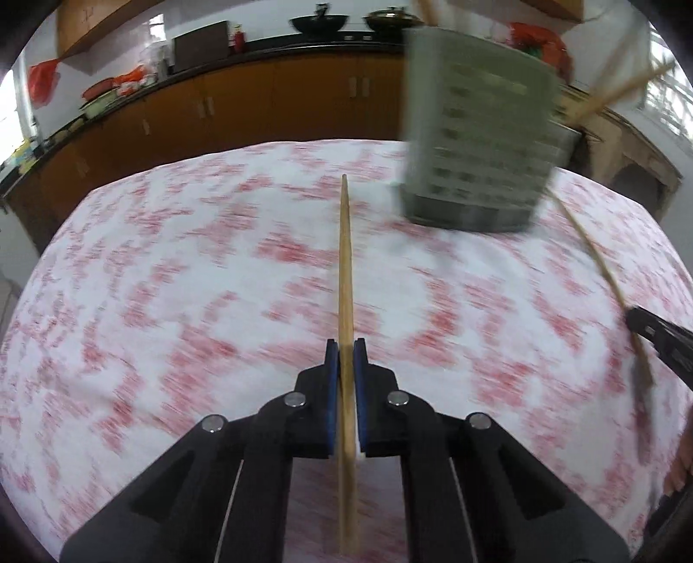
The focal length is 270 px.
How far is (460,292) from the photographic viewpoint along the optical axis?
0.508ft

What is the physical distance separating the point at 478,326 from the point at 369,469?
0.098 metres

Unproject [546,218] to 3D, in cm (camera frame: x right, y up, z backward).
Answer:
(21.0, 6.7, -21.4)

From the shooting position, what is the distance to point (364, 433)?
65 mm

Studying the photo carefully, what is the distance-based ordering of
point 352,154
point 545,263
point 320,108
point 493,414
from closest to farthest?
point 493,414 → point 545,263 → point 352,154 → point 320,108

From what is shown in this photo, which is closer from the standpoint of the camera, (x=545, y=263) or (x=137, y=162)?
(x=545, y=263)

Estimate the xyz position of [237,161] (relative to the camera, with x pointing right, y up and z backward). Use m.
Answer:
(-0.128, 0.143, -0.272)

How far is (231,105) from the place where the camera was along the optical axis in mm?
1016

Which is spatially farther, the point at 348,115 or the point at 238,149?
the point at 348,115

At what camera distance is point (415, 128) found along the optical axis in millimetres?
154

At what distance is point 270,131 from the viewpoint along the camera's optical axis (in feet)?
3.831

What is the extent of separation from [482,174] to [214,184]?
0.248 m

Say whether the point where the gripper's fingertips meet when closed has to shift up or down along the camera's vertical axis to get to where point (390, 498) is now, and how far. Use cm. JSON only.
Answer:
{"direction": "down", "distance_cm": 5.8}

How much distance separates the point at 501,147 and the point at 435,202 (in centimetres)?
6.5

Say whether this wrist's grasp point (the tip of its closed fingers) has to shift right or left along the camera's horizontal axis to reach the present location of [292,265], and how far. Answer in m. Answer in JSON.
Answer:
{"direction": "left", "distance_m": 0.034}

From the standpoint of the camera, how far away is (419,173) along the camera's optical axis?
16.9 centimetres

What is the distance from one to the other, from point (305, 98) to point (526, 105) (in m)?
1.253

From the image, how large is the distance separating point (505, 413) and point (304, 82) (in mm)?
1359

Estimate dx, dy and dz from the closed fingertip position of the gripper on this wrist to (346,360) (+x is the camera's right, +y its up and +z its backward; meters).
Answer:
(0.001, -0.001, 0.012)

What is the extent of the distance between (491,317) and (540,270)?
7.5 cm

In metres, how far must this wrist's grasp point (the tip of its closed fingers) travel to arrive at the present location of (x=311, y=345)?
0.018

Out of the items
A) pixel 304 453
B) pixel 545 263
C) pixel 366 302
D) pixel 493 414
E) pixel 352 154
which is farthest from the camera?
pixel 352 154

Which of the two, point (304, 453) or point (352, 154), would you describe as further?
point (352, 154)

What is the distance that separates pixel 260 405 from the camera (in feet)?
0.371

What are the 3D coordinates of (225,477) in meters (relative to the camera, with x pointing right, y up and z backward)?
(-0.032, -0.051, -0.051)

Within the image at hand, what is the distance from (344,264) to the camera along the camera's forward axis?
159mm

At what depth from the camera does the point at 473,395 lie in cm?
11.5
